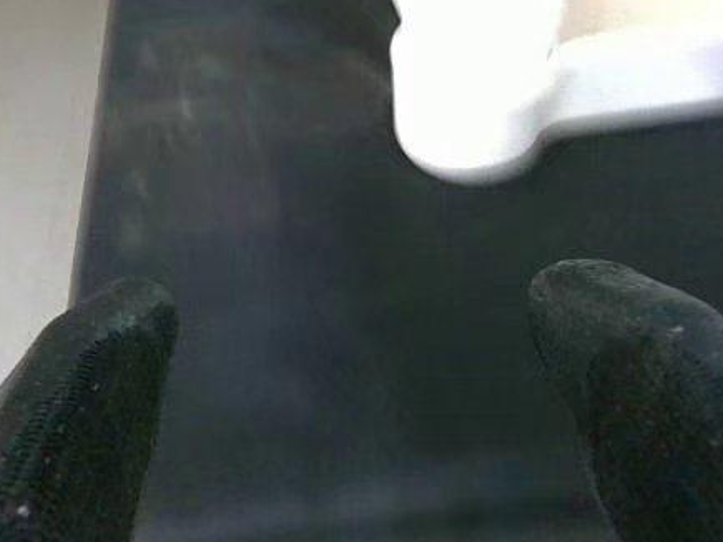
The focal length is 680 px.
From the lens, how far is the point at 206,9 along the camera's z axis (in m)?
0.35

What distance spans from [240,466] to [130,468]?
5.63 inches

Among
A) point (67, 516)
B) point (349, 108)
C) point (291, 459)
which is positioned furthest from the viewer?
point (349, 108)

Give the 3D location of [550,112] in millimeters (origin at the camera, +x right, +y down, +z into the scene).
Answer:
(72, -61, 263)

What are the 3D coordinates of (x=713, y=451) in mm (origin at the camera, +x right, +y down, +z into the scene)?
(33, 17, 67)

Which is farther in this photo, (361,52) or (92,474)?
(361,52)

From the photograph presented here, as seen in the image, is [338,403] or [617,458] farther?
[338,403]

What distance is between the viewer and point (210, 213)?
273 mm

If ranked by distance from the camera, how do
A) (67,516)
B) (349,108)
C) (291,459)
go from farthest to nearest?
(349,108)
(291,459)
(67,516)

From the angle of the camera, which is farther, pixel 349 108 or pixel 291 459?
pixel 349 108

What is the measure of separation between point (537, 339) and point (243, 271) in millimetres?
167

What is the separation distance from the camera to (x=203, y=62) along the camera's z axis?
32.5 centimetres

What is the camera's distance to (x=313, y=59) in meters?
0.32

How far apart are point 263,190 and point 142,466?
7.91 inches

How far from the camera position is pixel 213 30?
340 millimetres

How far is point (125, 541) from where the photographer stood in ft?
0.26

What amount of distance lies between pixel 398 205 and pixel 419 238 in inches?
0.71

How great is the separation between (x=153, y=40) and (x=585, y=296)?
0.31 m

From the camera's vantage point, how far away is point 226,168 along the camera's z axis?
285 mm

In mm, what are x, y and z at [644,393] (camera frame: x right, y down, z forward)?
(30, 13, 76)

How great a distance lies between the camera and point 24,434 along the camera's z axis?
64 millimetres

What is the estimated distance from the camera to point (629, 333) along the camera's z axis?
7.9 cm

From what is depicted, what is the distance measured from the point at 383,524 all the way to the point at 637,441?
144 mm
